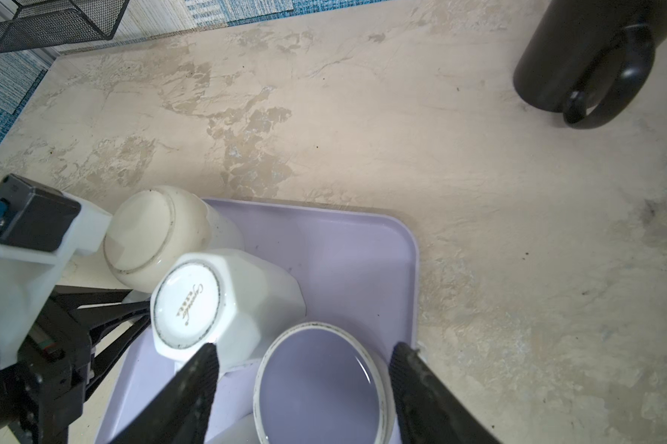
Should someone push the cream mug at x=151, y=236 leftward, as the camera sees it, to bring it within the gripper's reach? No
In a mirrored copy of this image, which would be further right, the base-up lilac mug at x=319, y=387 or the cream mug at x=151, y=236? The cream mug
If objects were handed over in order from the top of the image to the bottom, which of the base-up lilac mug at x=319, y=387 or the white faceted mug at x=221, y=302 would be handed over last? The base-up lilac mug
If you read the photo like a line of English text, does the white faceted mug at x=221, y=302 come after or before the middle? Before
